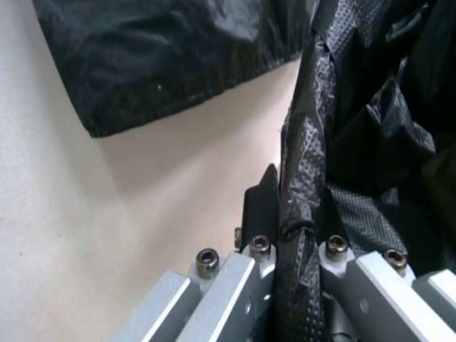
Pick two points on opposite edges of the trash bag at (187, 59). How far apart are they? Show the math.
Real size ≈ 19.3 cm
Opposite edges: (54, 59), (290, 59)
Size in pixels = 290 - 54 = 236 px
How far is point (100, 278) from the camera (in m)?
0.30
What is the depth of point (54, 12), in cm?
15.1
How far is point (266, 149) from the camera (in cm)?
40.2
